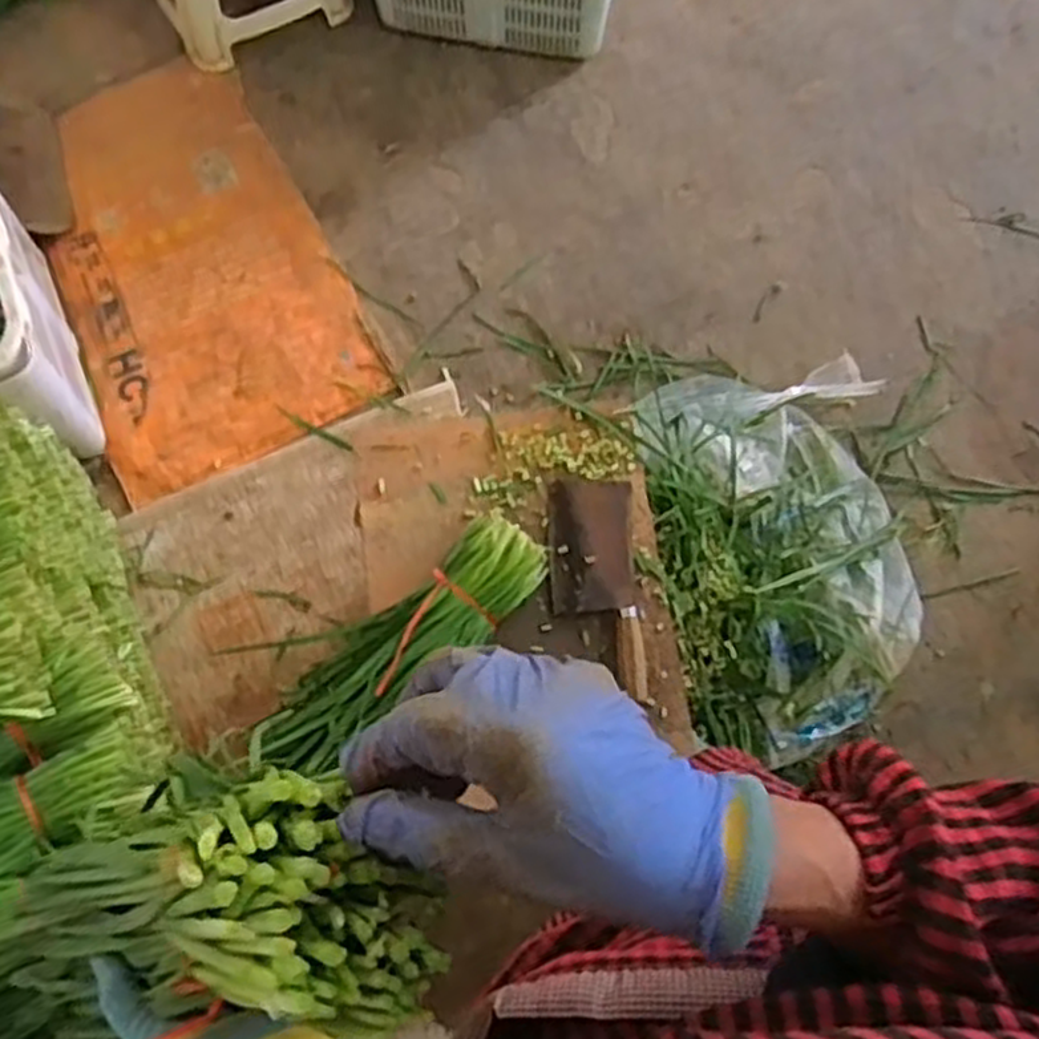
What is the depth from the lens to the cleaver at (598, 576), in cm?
111.5
